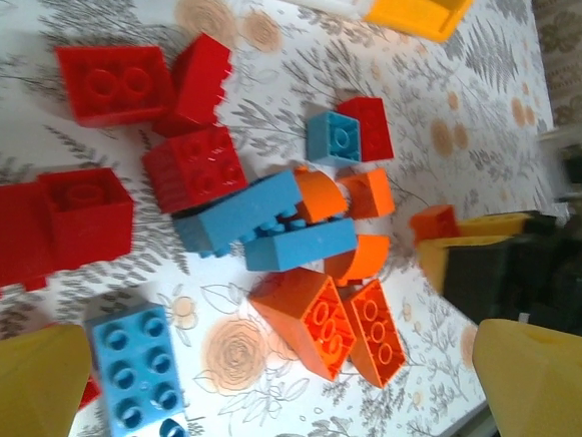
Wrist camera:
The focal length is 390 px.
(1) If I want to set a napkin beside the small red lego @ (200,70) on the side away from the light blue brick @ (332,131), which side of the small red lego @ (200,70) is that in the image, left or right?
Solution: left
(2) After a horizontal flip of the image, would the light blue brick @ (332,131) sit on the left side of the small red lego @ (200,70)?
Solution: yes
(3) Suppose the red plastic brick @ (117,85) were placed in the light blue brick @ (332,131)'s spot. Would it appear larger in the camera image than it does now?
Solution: no
